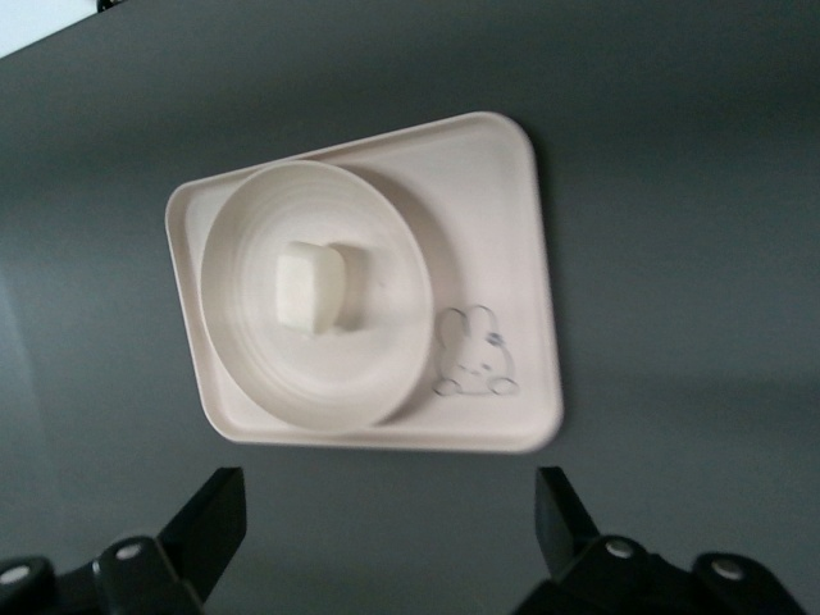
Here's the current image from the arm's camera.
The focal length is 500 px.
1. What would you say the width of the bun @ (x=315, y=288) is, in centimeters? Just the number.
4.7
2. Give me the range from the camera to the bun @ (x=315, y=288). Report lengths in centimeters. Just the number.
31.8
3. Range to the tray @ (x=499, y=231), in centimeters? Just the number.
31.7
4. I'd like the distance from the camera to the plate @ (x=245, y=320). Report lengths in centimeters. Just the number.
40.0
